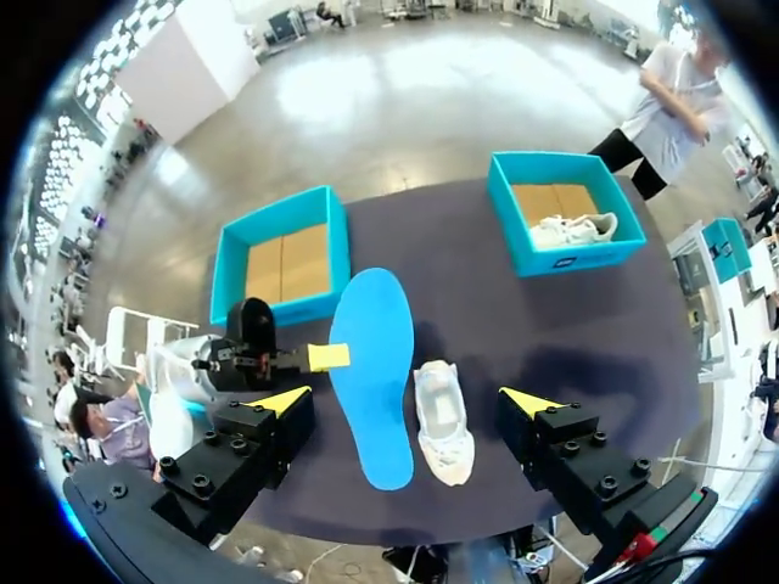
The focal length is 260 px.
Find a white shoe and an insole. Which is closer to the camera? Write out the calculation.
White shoe: pixel (447, 444), depth ≈ 41.8 cm
Insole: pixel (371, 321), depth ≈ 25.9 cm
Depths: 25.9 < 41.8
Closer: insole
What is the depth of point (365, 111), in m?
2.060
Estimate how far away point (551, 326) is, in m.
0.546
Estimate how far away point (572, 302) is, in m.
0.553
